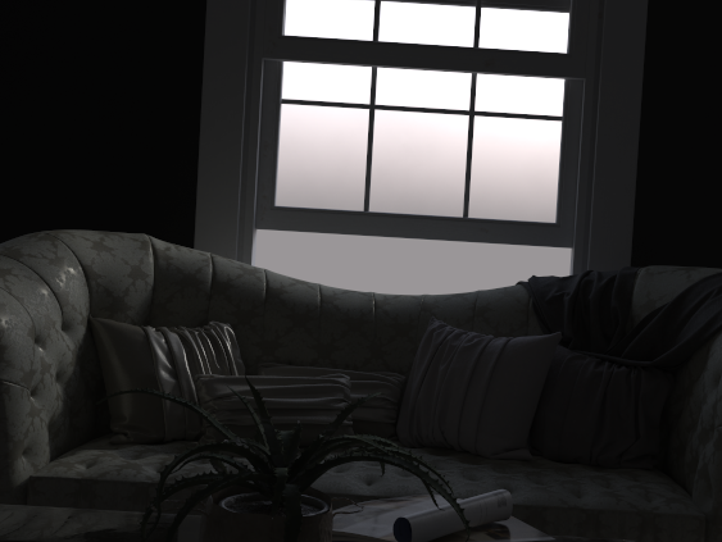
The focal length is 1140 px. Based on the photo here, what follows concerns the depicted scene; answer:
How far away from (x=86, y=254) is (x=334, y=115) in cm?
135

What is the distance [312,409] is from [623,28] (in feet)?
7.01

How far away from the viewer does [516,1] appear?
4.80 metres

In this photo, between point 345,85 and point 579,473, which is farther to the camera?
point 345,85

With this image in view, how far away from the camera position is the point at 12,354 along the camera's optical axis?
135 inches

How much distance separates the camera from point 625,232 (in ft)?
15.5

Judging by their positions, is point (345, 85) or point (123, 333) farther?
point (345, 85)

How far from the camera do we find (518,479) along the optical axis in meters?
3.46

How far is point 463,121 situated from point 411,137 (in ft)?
0.78

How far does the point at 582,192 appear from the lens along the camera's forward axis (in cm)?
477

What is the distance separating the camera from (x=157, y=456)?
3.57 meters

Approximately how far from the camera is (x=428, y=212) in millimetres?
4895

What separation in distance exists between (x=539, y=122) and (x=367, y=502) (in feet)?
9.78

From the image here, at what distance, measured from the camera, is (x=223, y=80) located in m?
4.83

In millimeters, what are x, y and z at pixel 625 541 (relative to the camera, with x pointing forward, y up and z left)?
(2323, -563, -549)

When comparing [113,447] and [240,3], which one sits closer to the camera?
[113,447]

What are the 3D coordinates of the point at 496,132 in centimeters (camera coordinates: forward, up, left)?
(487, 60, -59)

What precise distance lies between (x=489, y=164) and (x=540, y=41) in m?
0.56

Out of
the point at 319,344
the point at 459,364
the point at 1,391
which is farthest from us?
the point at 319,344

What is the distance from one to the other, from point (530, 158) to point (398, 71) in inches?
26.7

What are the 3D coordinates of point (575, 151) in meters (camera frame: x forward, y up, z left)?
(4.82, 0.51, -0.92)

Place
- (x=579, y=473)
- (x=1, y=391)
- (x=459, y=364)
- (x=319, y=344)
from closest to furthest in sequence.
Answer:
(x=1, y=391), (x=579, y=473), (x=459, y=364), (x=319, y=344)

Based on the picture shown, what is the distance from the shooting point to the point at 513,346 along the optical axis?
3899 mm
